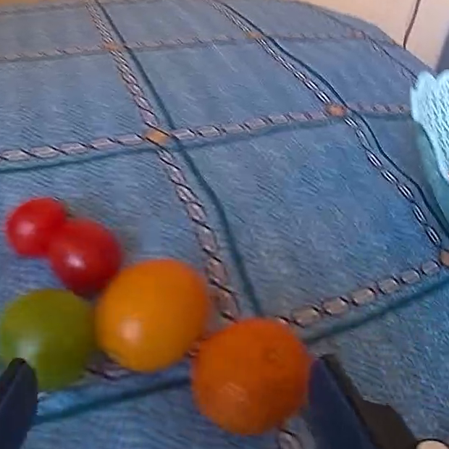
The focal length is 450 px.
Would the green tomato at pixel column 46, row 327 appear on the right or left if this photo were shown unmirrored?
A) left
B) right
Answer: A
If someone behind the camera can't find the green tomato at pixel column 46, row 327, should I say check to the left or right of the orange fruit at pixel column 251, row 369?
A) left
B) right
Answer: A
